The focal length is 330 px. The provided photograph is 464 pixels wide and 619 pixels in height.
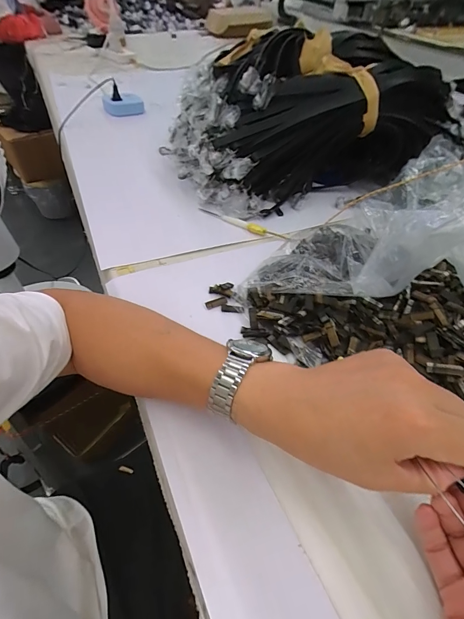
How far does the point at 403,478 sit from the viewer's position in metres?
0.208

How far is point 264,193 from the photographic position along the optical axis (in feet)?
1.934

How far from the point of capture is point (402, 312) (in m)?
0.377

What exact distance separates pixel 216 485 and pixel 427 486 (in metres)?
0.160

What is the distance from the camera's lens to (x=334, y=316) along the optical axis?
0.388m

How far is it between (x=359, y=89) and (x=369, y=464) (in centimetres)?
56.3

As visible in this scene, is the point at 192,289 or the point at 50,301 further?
the point at 192,289

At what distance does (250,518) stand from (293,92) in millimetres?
586

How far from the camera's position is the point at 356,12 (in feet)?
4.225

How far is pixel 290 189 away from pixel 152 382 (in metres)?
0.451

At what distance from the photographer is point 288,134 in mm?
532

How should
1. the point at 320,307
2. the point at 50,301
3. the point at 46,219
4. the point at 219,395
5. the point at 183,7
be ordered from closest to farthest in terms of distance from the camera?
the point at 219,395 → the point at 50,301 → the point at 320,307 → the point at 183,7 → the point at 46,219

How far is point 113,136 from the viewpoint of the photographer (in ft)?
3.154

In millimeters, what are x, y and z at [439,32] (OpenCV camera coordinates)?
(739, -987, 1175)

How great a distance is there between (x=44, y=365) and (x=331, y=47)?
28.63 inches

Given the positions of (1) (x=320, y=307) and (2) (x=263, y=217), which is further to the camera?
(2) (x=263, y=217)

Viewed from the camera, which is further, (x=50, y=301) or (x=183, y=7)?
(x=183, y=7)

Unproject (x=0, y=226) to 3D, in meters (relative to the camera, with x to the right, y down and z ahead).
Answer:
(-0.387, -0.139, 0.552)

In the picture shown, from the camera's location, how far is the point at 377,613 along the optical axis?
0.733 ft

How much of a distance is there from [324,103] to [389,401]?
1.668 feet

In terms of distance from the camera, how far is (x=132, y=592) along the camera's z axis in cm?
48.9

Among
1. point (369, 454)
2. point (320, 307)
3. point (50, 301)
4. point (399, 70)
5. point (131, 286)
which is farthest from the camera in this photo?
point (399, 70)

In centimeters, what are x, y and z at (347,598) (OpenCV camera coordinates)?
(8.0, 20.1, 22.9)
